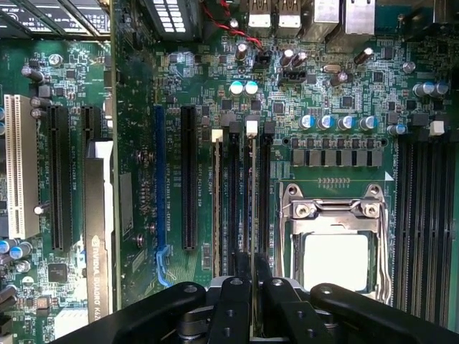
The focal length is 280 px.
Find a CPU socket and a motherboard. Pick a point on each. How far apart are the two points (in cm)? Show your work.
CPU socket: pixel (338, 234), depth ≈ 18.3 cm
Motherboard: pixel (230, 129), depth ≈ 16.5 cm
Offset across the image ≈ 9.6 cm
Depth offset = 18.3 − 16.5 = 1.8 cm
Total distance = √(offset across the image² + depth offset²) = √(9.6² + 1.8²) = 9.8 cm
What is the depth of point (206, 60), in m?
0.18
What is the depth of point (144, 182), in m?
0.15
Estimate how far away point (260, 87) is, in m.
0.18
